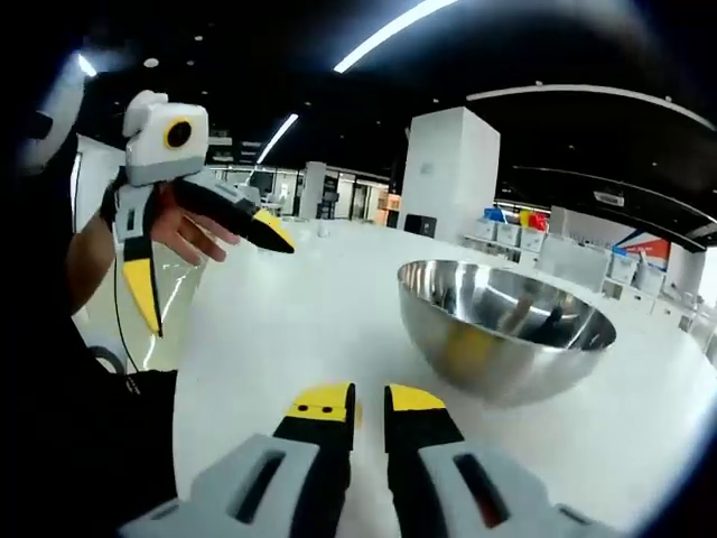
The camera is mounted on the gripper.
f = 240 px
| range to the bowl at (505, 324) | 0.20 meters. |
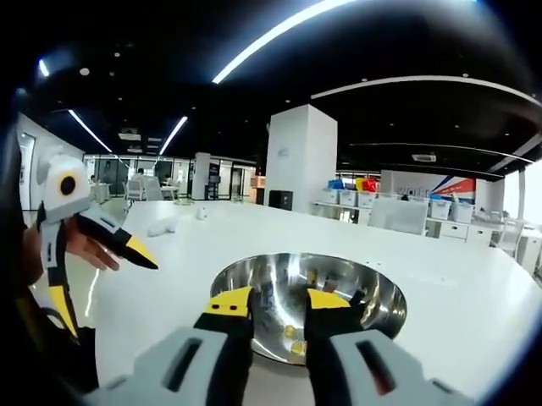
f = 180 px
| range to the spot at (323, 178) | 3.16 meters. |
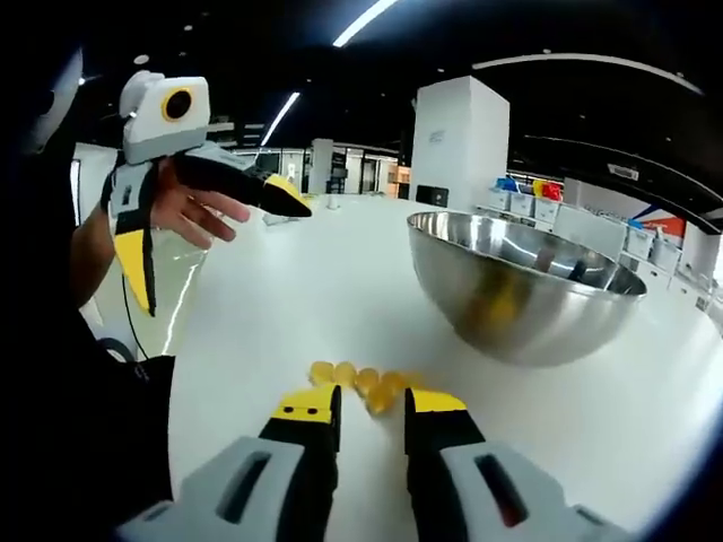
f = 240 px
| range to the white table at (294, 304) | 0.22 meters. |
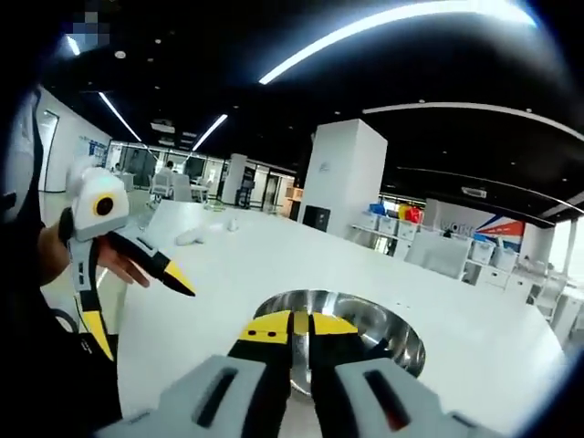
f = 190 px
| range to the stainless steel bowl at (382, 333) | 0.20 meters. |
